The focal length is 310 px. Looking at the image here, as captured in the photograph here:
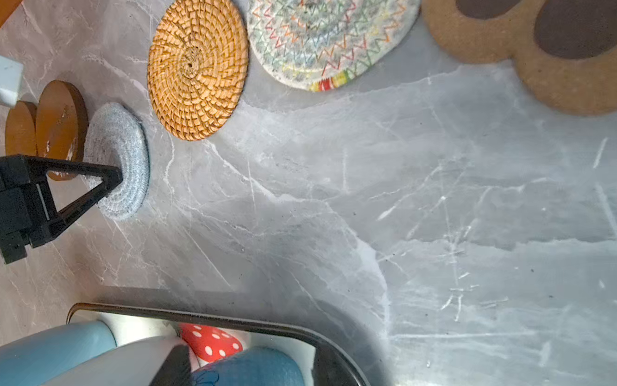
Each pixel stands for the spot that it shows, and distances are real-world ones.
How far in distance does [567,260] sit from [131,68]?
0.33 metres

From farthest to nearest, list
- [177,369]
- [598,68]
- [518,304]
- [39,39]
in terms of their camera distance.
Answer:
[39,39] → [518,304] → [598,68] → [177,369]

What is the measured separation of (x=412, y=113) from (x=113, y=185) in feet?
0.83

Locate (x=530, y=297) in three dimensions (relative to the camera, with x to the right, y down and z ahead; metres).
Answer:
(0.097, 0.043, 0.160)

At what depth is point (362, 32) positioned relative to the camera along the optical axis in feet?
0.57

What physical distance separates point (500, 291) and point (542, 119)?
0.07m

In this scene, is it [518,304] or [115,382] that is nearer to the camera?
[518,304]

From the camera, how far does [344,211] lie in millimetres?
193

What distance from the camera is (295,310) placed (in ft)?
0.69

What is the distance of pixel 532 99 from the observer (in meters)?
0.15

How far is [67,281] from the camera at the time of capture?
1.151ft

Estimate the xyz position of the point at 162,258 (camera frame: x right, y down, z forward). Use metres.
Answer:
(-0.133, 0.056, 0.267)

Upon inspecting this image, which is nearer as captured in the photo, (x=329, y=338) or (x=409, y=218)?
(x=409, y=218)

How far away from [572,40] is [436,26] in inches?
1.98

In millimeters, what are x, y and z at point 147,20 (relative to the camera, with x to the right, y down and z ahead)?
(-145, -145, 255)

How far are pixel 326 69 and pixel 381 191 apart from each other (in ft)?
0.24

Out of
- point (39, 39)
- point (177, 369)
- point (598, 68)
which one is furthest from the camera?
point (39, 39)

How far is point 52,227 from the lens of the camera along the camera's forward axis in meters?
0.22

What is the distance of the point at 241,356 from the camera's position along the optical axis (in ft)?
0.64

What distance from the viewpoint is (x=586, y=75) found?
142mm

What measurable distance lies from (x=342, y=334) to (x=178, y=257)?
147 mm

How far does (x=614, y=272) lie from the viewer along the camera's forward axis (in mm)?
148

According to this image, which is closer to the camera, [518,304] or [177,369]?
[177,369]
